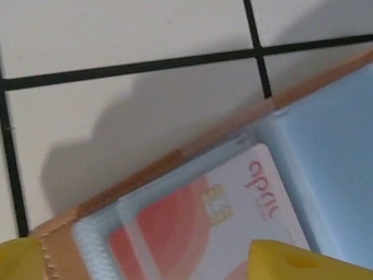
Along the tool axis, the credit card at 227,254 sits beyond the tool tip by 36 millimetres.
The TCP must translate sideways to align with the credit card at 227,254, by 28 millimetres right.
